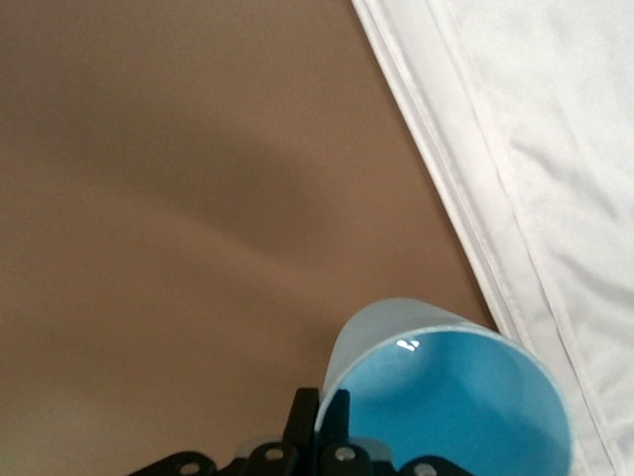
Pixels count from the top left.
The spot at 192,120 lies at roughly 32.4 cm from the camera.
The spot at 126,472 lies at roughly 38.5 cm from the camera.
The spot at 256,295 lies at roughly 34.5 cm from the camera.
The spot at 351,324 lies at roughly 19.9 cm from the camera.
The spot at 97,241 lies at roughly 34.5 cm from the camera.
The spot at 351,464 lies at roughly 11.3 cm from the camera.
